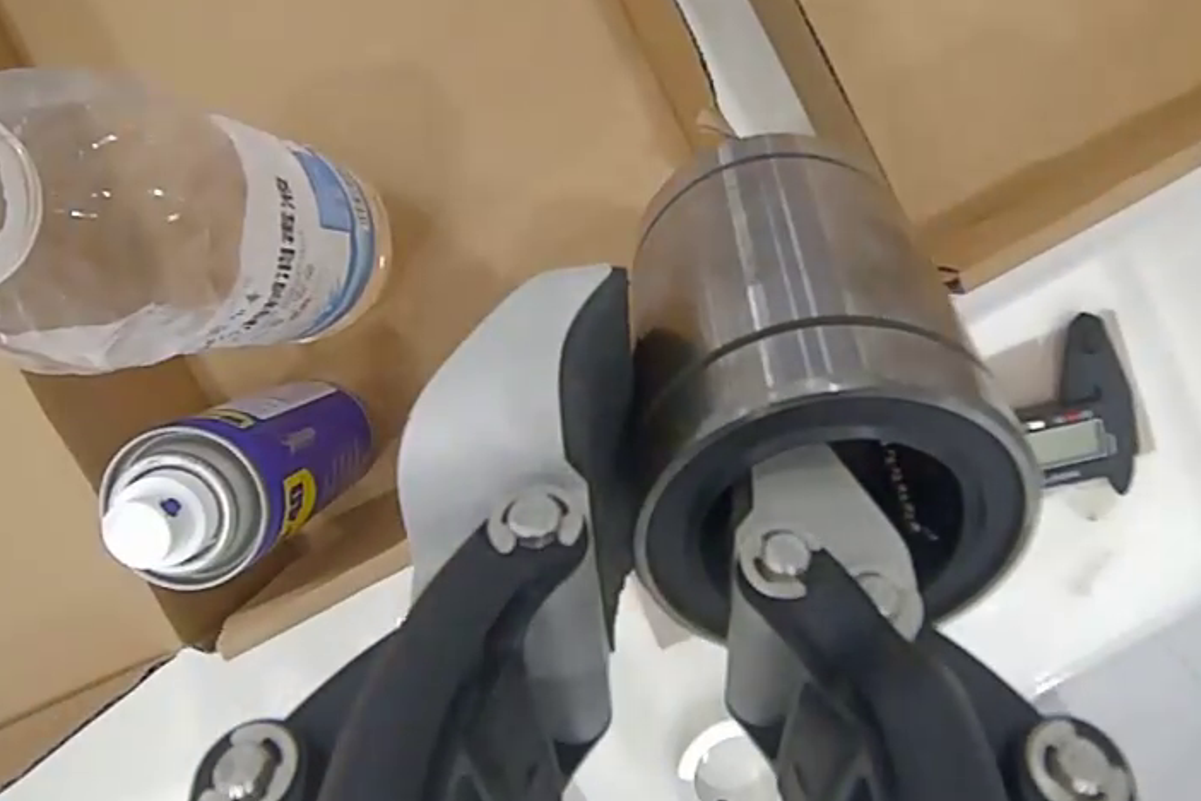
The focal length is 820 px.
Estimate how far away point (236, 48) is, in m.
0.285
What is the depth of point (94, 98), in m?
0.154
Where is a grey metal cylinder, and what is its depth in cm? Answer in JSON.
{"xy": [791, 312], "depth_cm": 11.4}
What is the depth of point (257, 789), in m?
0.071
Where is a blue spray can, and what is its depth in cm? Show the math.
Position in the image: (206, 493)
Edge pixels: (210, 409), (263, 554)
Apparent size = sqrt((263 - 210)**2 + (554 - 409)**2) = 154 px
Actual size ~ 4.1 cm
Depth = focal length * actual size / apparent size = 820 * 4.1 / 154 = 21.8 cm
